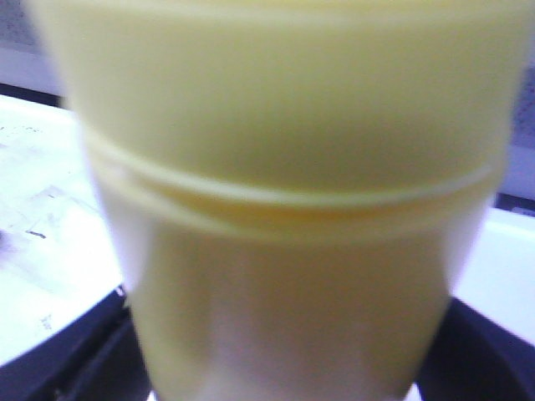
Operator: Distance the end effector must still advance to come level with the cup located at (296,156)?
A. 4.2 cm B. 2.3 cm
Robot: A
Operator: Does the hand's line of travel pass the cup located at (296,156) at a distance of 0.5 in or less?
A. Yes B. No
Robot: B
